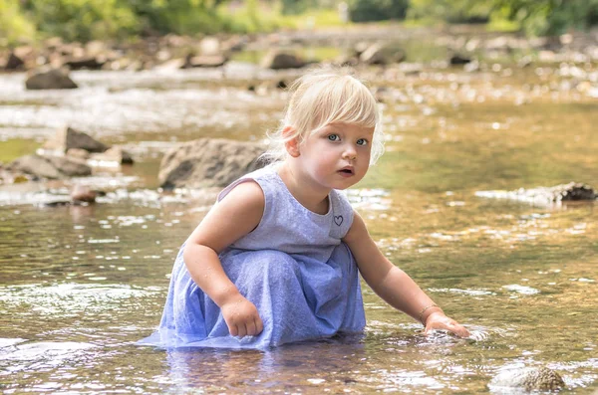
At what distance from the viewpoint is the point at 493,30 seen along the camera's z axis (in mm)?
47375

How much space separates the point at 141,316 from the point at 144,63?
72.5 ft

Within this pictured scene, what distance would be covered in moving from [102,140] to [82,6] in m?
26.0

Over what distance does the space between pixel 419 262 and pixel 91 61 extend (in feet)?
68.3

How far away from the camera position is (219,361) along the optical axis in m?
3.21

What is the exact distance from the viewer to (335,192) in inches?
145

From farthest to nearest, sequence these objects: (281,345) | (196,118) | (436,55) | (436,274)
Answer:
(436,55) > (196,118) > (436,274) > (281,345)

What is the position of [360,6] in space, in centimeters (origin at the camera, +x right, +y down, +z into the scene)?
(390, -1218, 6956)

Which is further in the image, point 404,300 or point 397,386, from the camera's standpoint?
point 404,300

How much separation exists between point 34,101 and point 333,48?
64.4 ft

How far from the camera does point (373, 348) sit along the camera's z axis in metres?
3.42

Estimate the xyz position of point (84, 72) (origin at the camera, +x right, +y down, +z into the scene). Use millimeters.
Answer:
(-4659, -2724, 23703)

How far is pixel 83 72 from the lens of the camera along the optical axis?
2370 cm

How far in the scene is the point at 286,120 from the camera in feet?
11.7

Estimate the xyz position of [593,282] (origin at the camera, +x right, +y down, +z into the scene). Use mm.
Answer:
(1182, 340, 4387)

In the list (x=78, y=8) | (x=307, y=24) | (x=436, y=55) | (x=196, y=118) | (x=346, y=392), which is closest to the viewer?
(x=346, y=392)

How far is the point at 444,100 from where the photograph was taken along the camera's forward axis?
14.9 metres

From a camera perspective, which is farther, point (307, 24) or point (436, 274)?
point (307, 24)

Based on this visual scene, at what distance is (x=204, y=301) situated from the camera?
3.51 metres

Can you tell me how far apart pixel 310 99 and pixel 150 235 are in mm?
2383

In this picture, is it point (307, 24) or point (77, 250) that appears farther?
point (307, 24)

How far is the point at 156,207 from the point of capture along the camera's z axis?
21.7 ft

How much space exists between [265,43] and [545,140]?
3155 centimetres
